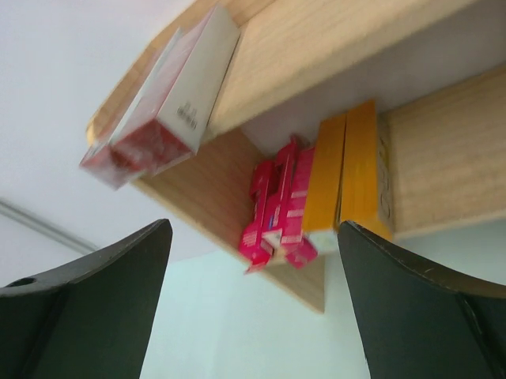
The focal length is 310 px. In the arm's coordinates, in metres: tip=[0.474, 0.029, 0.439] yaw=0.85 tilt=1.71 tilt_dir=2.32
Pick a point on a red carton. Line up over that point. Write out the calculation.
Red carton: at (254, 248)
Spot straight below the gripper: below the picture
Error right in the picture: about -0.125 m
Error up in the picture: about 0.153 m
Picture right, in the arm's axes = (cos(yaw), sin(yaw)) = (cos(0.85), sin(0.85)) = (0.660, 0.751)
Picture up, in the arm's axes = (-sin(yaw), cos(yaw)) = (-0.751, 0.660)
Move = error right * picture right + error up * picture up = -0.125 * (0.660, 0.751) + 0.153 * (-0.751, 0.660) = (-0.197, 0.007) m
Target = tip + move = (0.474, 0.029) + (-0.197, 0.007) = (0.277, 0.036) m
Length of the move = sqrt((-0.197)^2 + 0.007^2) = 0.197 m
Lined up before the move (within 0.02 m)? 0.197 >= 0.02, so no
